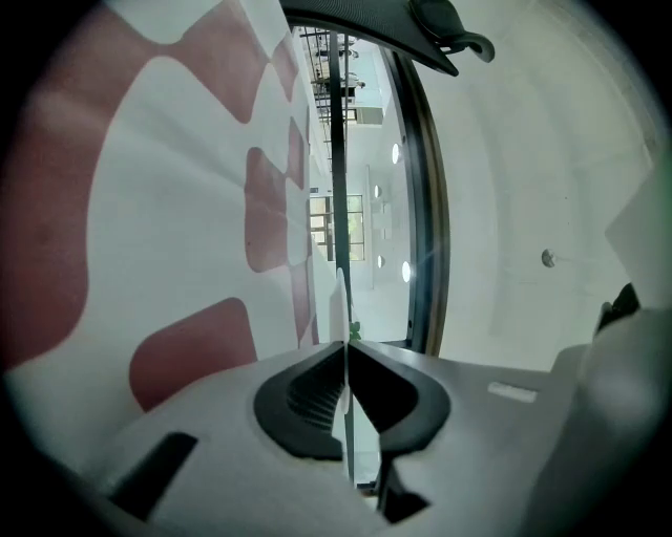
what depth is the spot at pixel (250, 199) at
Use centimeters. 9.8 cm.
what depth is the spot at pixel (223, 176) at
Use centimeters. 6.8 cm.
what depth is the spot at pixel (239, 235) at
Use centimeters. 8.9 cm.
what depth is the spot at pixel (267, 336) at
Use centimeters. 11.6 cm.
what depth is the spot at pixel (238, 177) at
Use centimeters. 8.3 cm.
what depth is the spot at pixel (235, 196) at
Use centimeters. 8.2 cm.
